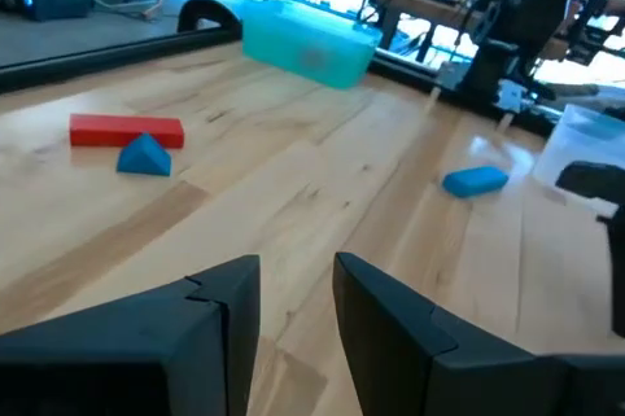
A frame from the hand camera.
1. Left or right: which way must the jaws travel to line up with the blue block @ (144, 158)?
Left.
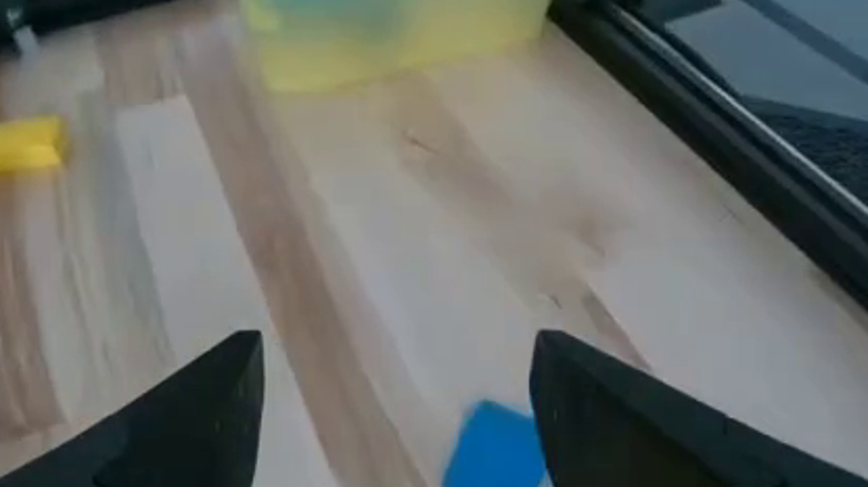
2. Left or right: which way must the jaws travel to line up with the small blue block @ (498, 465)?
Right.
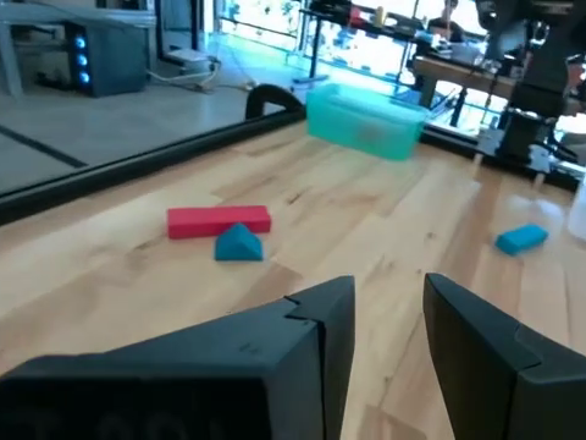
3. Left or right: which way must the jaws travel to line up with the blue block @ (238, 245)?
Left.
